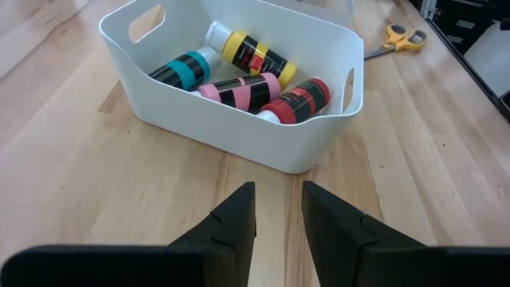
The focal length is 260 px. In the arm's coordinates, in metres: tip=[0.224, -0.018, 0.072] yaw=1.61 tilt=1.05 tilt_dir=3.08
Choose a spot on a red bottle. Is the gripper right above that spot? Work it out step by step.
Red bottle: pixel (304, 100)
Where the gripper would land: (249, 255)
Offset right in the image ≈ 0.042 m
Offset up in the image ≈ 0.126 m
Image right, in the arm's axes = (cos(yaw), sin(yaw)) = (cos(1.61), sin(1.61)) = (-0.039, 0.999)
Image up, in the arm's axes = (-sin(yaw), cos(yaw)) = (-0.999, -0.039)
Move = offset right × image right + offset up × image up = 0.042 × (-0.039, 0.999) + 0.126 × (-0.999, -0.039) = (-0.128, 0.037) m
Goal = tip + move = (0.224, -0.018) + (-0.128, 0.037) = (0.096, 0.019) m
Length of the move = √((-0.128)² + 0.037²) = 0.133 m
Lined up (within 0.02 m)? 0.133 ≥ 0.02, so no
